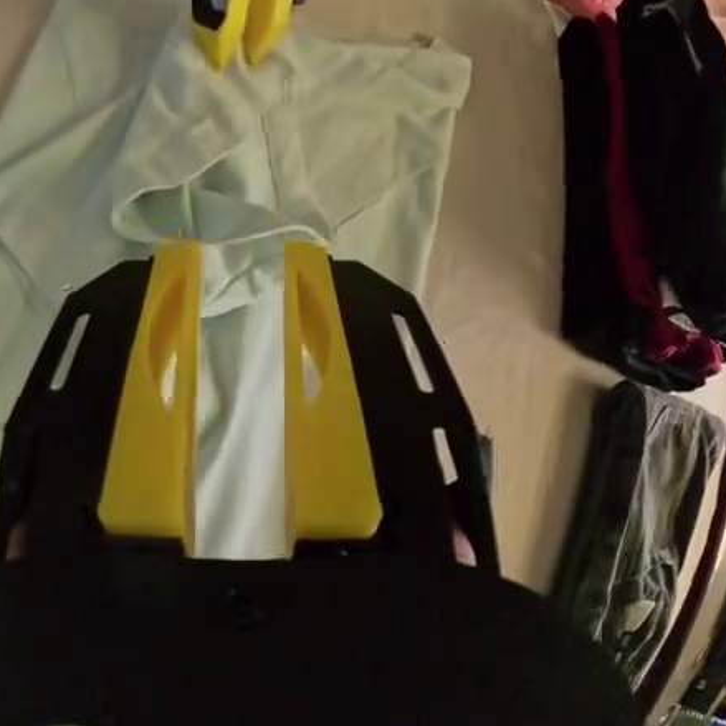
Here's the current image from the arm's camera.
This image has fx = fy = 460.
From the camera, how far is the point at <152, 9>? It's 193 millimeters away.
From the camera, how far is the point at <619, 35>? It's 364 millimeters away.
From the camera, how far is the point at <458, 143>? It's 329 millimeters away.
